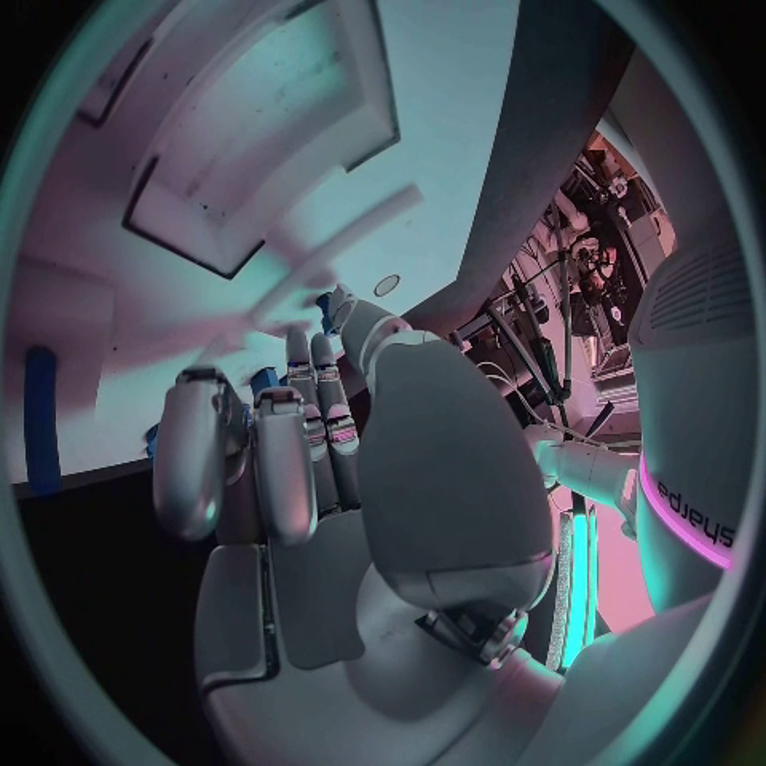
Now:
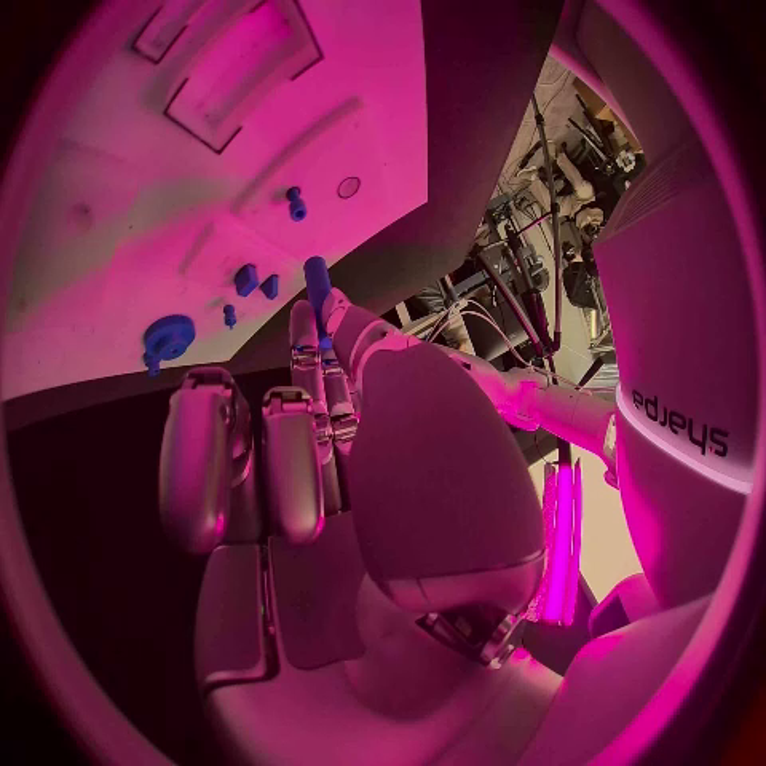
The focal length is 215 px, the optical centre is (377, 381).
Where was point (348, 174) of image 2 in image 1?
[389, 273]
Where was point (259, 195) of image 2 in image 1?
[283, 305]
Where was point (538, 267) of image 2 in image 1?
[540, 305]
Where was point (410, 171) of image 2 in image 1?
[448, 257]
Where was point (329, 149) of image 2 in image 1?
[373, 249]
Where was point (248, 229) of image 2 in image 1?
[268, 338]
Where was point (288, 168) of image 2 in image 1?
[321, 275]
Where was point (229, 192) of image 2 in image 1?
[244, 305]
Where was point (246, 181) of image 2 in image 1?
[267, 291]
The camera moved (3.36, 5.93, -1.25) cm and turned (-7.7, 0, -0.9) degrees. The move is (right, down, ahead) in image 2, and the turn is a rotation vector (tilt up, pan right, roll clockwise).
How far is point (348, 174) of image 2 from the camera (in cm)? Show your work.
Match in image 1: (389, 273)
Lens distortion: too large to triangulate
Depth ≈ 15.0 cm
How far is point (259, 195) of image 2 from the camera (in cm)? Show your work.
Match in image 1: (283, 305)
Lens distortion: too large to triangulate
Depth ≈ 12.3 cm
